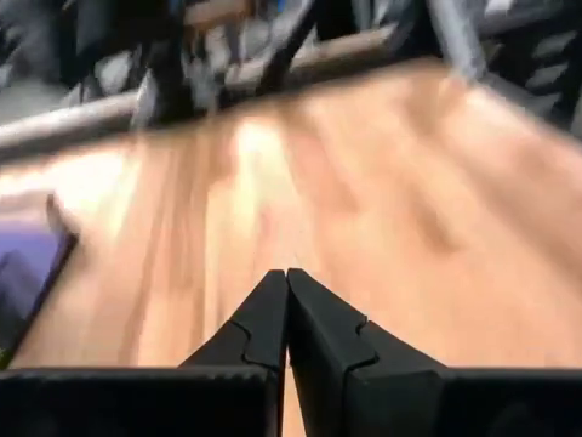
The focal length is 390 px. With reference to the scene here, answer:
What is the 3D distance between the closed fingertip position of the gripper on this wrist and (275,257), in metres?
0.20

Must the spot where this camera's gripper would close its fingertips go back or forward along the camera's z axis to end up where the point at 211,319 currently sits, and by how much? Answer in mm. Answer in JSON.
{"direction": "forward", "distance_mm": 160}

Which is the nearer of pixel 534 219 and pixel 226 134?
pixel 534 219

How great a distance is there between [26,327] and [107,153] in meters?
0.32

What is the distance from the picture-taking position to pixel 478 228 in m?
0.30

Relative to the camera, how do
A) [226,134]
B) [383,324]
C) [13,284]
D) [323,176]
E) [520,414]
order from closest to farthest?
[520,414] → [383,324] → [13,284] → [323,176] → [226,134]

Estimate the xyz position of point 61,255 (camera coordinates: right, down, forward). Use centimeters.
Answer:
(-21.3, 3.4, 34.5)

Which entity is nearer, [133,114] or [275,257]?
[275,257]

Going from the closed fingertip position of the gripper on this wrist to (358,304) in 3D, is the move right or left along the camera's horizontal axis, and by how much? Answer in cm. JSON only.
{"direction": "right", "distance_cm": 4.3}

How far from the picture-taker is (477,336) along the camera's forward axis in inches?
9.03

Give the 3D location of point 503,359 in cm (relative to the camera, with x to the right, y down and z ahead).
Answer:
(11.2, 7.5, 21.7)

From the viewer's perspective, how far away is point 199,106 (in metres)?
0.57

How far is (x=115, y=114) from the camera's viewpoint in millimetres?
612

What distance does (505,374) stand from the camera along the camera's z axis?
37mm

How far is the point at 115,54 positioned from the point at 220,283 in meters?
0.18

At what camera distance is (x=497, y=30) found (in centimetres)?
57.3

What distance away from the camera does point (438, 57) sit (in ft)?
1.83

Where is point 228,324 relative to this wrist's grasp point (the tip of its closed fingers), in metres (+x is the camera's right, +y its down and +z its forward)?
(-0.012, 0.000, -0.038)

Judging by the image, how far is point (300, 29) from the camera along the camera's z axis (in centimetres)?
53.5

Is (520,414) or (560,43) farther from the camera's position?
(560,43)

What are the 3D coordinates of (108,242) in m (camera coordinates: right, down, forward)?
(-0.177, 0.023, 0.366)

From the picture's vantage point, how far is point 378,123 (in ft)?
1.50

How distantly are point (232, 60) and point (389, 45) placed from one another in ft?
0.77

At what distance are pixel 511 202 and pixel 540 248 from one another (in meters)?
0.05

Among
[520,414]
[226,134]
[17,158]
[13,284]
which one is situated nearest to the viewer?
[520,414]

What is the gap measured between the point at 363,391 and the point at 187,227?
325mm

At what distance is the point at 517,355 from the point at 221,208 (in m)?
0.26
